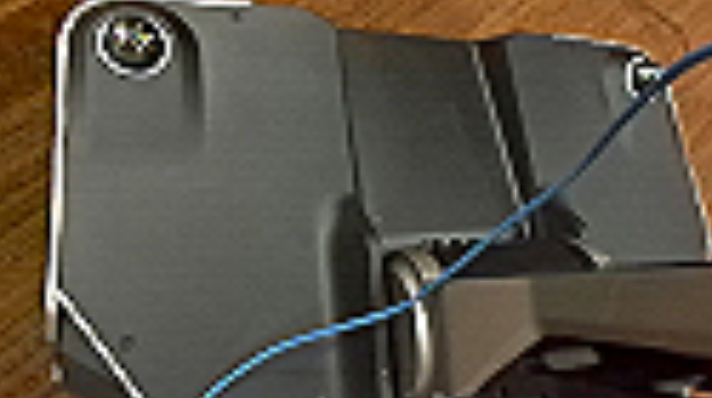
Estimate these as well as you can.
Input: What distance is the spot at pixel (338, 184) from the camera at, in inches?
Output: Looks like 17.4 inches.
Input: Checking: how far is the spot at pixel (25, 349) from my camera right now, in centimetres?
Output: I'd say 62.3 centimetres.
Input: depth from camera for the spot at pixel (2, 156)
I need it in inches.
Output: 25.7 inches.
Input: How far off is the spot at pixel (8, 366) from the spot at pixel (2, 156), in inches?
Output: Somewhere around 9.7 inches.
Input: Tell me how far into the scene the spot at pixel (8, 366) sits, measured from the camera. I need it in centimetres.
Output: 61.7 centimetres from the camera.
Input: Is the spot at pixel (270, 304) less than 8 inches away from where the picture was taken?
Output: no
